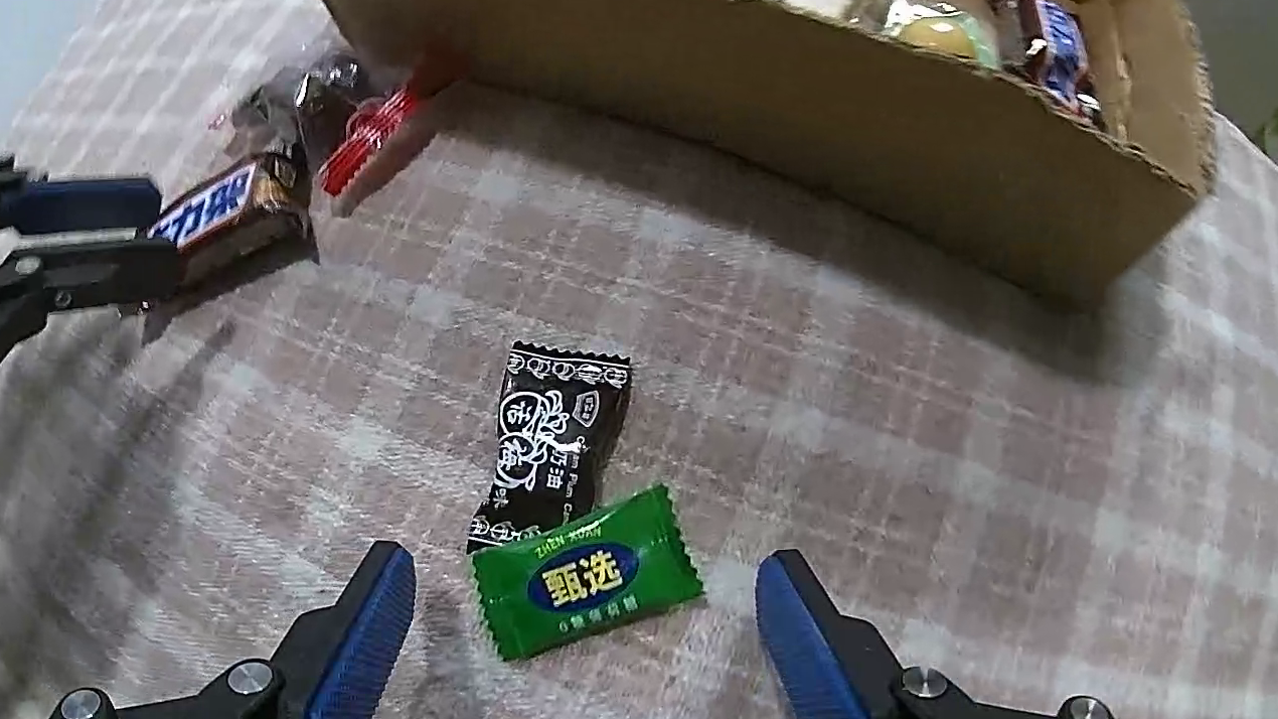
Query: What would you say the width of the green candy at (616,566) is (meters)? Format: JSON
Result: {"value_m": 0.024}
